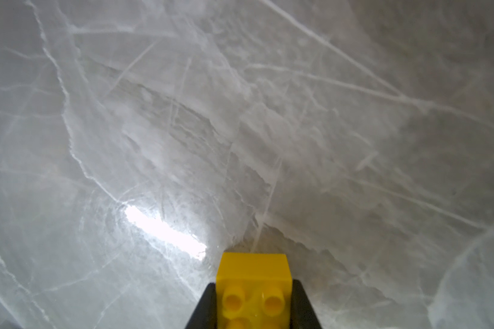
Report the horizontal and vertical correction that brings the gripper in line with the yellow lego brick seen at (253, 277). (Unit: metres)
Translate 0.004 meters to the right and 0.019 meters up.
